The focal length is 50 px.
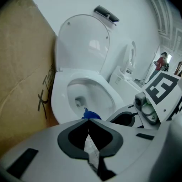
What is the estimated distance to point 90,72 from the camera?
0.414 meters

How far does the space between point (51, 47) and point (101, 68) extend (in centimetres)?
39.6

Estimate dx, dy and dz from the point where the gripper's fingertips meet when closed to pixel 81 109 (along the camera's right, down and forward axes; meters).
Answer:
(-0.084, 0.107, 0.337)

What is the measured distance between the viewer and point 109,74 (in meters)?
0.960

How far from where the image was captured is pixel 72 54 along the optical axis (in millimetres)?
302

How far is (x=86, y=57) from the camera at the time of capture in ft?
1.143

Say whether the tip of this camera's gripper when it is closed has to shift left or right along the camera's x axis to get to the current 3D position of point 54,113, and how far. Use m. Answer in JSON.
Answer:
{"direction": "left", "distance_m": 0.113}

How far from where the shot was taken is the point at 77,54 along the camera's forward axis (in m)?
0.314

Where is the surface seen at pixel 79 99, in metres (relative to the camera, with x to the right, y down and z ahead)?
(-0.111, 0.087, 0.524)

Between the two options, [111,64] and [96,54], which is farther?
[111,64]

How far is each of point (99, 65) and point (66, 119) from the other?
43.8 centimetres

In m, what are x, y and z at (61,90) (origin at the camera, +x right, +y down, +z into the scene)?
(-0.131, -0.004, 0.221)

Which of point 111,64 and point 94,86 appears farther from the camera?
point 111,64

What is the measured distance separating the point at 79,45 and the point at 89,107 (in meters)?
0.462

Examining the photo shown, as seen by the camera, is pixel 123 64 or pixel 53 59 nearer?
pixel 53 59

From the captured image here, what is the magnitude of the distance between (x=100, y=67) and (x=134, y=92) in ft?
1.938

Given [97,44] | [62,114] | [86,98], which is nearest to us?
[62,114]

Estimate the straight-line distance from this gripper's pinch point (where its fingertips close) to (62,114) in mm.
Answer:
99

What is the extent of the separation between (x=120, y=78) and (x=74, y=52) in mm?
716

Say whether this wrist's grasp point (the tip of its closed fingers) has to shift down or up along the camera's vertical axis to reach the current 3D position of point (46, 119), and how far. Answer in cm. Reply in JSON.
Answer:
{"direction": "down", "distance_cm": 4.0}

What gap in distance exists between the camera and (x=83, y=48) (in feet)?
1.005

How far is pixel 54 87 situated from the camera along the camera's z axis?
0.212m

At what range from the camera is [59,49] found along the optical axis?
9.47 inches

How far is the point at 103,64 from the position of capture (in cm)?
42.8

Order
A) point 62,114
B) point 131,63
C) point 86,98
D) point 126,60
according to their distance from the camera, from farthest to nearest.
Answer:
point 131,63 > point 126,60 > point 86,98 > point 62,114

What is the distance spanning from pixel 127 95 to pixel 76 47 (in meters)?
0.832

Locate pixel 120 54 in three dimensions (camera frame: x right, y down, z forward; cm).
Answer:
(51.3, -62.3, 74.9)
